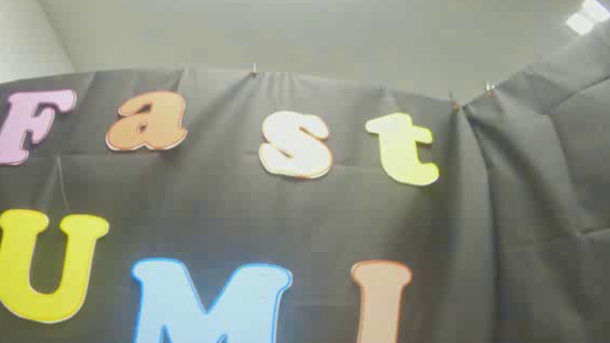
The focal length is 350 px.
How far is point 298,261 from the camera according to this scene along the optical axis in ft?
2.309

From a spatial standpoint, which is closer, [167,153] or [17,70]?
[167,153]

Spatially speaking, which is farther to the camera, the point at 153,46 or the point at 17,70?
the point at 153,46

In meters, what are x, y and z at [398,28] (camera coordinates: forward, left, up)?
(2.299, -0.741, 1.239)

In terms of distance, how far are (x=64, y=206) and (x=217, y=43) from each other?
6.954 ft

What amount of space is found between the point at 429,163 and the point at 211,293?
76.7cm

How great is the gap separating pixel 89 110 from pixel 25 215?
41.8 cm

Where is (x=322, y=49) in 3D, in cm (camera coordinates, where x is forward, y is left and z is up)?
(250.6, -17.7, 107.2)

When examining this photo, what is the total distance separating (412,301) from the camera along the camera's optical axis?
0.722 meters

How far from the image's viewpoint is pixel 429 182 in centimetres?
96.2

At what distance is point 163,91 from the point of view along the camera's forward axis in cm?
98.3

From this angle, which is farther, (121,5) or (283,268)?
(121,5)

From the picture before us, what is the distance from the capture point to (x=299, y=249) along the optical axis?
0.723 m

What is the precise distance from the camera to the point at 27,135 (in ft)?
2.432

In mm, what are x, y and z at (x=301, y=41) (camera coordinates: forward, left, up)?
(2435, -31, 1126)

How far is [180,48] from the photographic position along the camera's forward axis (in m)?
2.406

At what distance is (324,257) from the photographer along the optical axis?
28.57 inches

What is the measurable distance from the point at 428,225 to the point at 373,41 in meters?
2.024

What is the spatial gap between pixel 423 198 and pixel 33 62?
2.473 meters

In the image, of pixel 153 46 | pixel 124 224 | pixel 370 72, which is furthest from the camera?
pixel 370 72

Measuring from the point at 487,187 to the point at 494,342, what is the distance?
512 millimetres

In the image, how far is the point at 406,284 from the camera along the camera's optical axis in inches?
29.15

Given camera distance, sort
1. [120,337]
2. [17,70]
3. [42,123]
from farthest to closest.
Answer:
[17,70]
[42,123]
[120,337]
